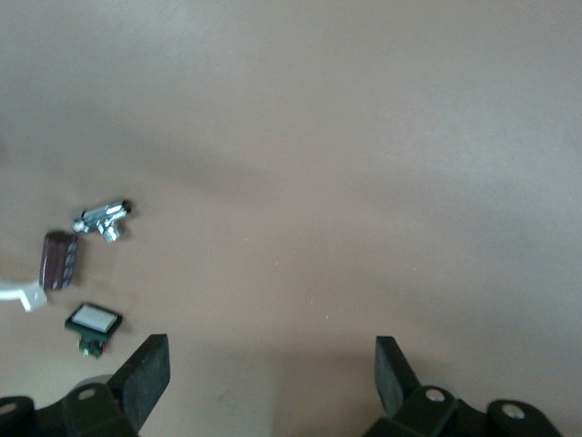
Question: How far does the surface at column 255, row 353 lie from the point of view of this shot?
A. 27 centimeters
B. 42 centimeters
C. 65 centimeters
Answer: B.

Question: Please determine whether the surface at column 446, row 399 is closer to the camera than the surface at column 188, row 80.
A. Yes
B. No
Answer: A.

Question: The surface at column 188, row 80 and the surface at column 223, row 157: distance?
A. 4 centimeters
B. 14 centimeters
C. 8 centimeters
Answer: C.

Question: What's the camera's distance to the surface at column 223, row 157?
A. 35 centimeters
B. 21 centimeters
Answer: A.

